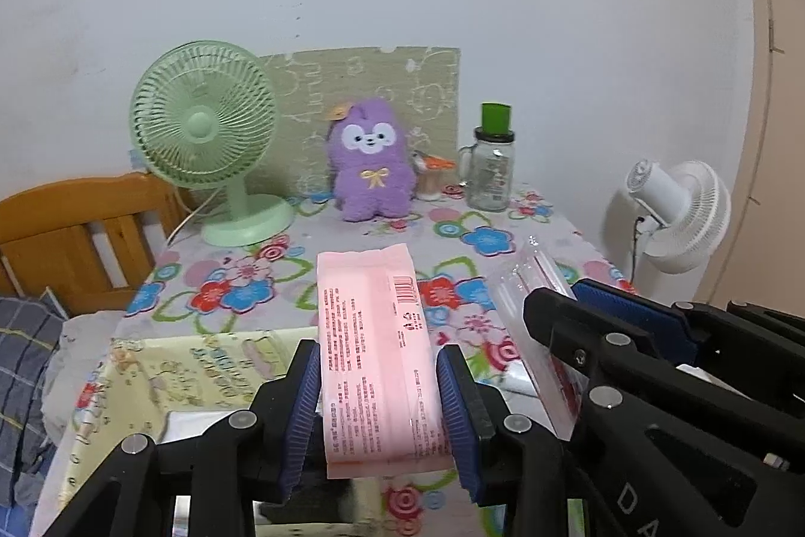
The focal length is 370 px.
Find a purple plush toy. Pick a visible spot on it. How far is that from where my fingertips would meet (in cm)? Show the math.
Where the fingertips would meet: at (375, 352), depth ≈ 13.1 cm
Purple plush toy: at (367, 141), depth ≈ 60.6 cm
Ahead = object depth − fingertip depth = 60.6 − 13.1 = 47.5 cm
Right of the fingertips ≈ -1.5 cm
Down from the fingertips ≈ -22.9 cm
Distance = √(ahead² + right² + down²) = √(47.5² + (-1.5)² + (-22.9)²) = 52.8 cm
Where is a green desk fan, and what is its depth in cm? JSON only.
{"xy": [204, 103], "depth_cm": 41.8}
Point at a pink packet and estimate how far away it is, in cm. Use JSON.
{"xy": [380, 393], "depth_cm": 11.5}
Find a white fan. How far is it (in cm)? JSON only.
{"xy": [687, 201], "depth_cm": 61.9}
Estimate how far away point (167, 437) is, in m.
0.266
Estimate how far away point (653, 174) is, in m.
0.619
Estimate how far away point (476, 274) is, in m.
0.482
